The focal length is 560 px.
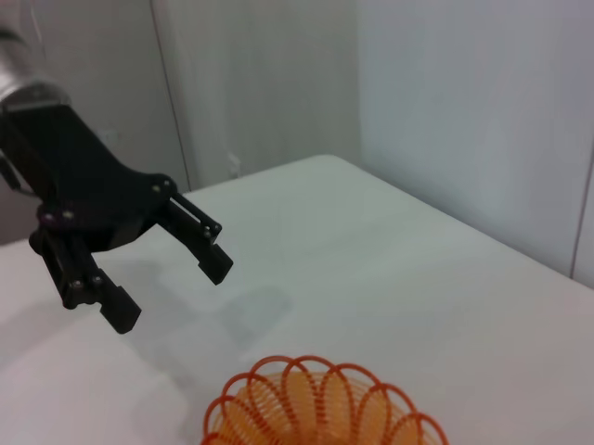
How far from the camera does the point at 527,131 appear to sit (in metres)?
0.58

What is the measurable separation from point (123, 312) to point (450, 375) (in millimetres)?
272

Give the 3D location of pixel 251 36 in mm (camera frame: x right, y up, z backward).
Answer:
(-109, 403, -1209)

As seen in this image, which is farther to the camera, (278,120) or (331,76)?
(278,120)

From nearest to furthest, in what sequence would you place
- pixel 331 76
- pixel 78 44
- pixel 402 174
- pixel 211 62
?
pixel 402 174 → pixel 331 76 → pixel 211 62 → pixel 78 44

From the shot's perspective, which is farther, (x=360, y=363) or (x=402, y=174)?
(x=402, y=174)

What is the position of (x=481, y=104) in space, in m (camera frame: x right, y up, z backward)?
(0.196, 0.132, -0.623)

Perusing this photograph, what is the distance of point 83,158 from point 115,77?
5.494 feet

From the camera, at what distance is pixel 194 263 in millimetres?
632

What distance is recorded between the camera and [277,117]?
121.5cm

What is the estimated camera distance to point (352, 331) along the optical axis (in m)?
0.51

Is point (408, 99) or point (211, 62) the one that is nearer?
point (408, 99)

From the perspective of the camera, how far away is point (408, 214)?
701 millimetres

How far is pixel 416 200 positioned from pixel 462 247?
0.13 m

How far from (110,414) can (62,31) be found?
1621mm

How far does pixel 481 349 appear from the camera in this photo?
1.589 feet

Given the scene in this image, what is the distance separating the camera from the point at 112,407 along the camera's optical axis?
45.3 centimetres

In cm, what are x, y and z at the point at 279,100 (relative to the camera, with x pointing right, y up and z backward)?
(-4.9, 25.9, -117.3)

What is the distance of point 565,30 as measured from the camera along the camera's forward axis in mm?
507

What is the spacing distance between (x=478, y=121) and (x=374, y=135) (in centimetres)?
22.1

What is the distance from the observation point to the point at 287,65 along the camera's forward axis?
108.9 centimetres

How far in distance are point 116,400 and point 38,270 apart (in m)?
0.25

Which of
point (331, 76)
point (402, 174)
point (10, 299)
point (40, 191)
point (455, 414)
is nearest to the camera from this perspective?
point (40, 191)
